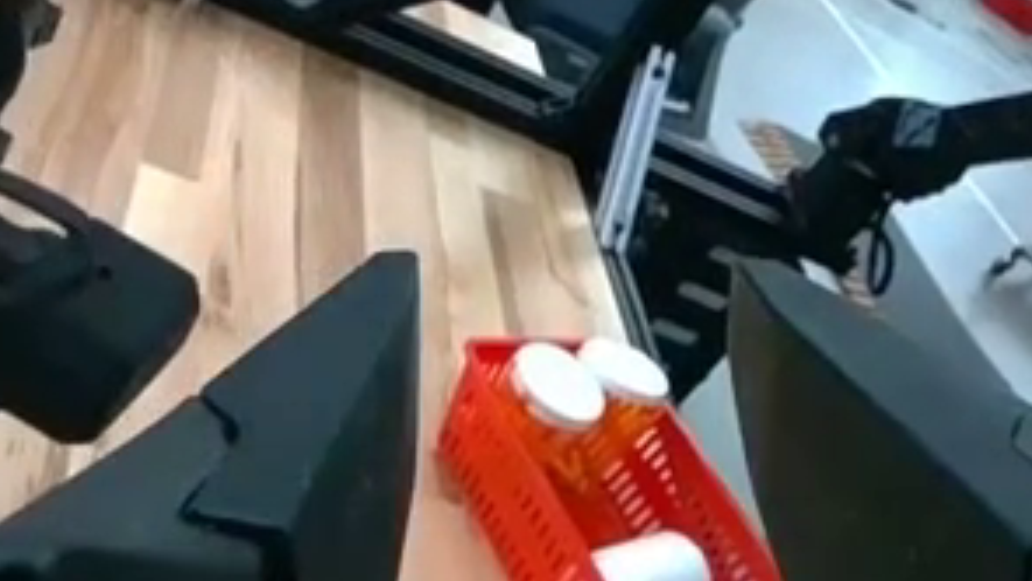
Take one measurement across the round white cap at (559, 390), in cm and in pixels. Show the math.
Real size ~ 4.5 cm
Endpoints: (523, 347), (588, 425)
Size in the image = sqrt((588 - 523)**2 + (425 - 347)**2) = 102 px
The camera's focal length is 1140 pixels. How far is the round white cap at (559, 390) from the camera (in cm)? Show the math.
Distance = focal length * real size / size in the image = 1140 * 4.5 / 102 = 50.3 cm
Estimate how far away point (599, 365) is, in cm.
53.5
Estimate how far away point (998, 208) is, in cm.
429.6
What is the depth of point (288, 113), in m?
0.711
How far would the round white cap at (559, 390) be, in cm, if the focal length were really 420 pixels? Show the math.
Distance = focal length * real size / size in the image = 420 * 4.5 / 102 = 18.5 cm
